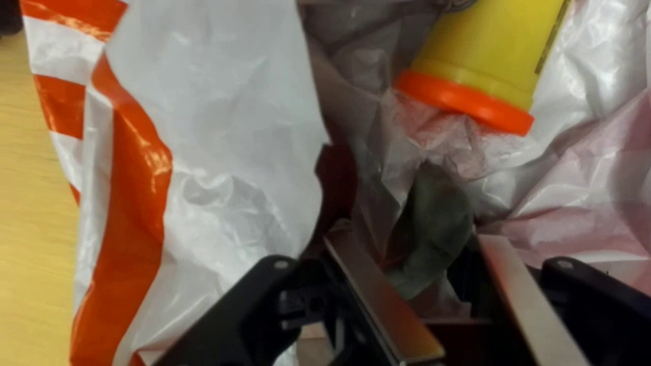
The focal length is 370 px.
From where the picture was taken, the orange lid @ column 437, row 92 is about 5 inches away.
